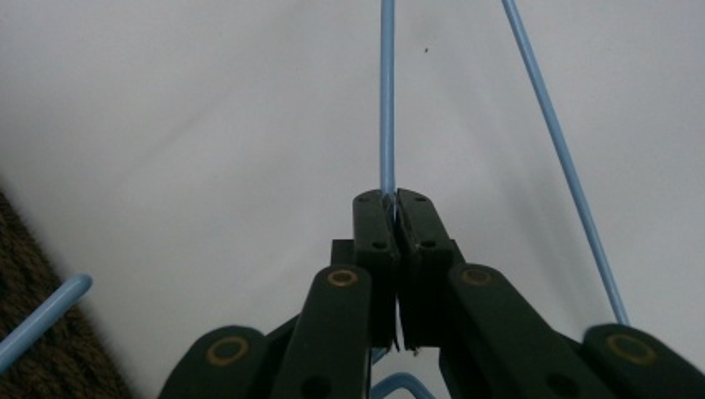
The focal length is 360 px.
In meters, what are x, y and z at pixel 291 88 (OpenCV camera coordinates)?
(-0.029, -0.054, 0.177)

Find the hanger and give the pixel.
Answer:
(386, 100)

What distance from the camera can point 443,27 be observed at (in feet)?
0.58

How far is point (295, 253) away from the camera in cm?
17.0

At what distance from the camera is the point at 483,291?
64mm

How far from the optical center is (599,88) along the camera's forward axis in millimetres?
169

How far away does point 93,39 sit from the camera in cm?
18.5

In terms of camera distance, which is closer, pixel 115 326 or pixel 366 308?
pixel 366 308

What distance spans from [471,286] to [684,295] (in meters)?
0.16

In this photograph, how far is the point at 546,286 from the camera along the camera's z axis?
0.16 meters

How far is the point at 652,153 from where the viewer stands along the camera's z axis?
165mm

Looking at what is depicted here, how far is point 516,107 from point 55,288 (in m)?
0.23

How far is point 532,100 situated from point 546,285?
0.09 meters

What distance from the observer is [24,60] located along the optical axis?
0.608 feet

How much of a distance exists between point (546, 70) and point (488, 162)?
0.05 metres

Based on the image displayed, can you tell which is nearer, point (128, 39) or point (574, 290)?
point (574, 290)

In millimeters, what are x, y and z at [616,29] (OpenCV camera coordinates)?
(128, -82, 172)
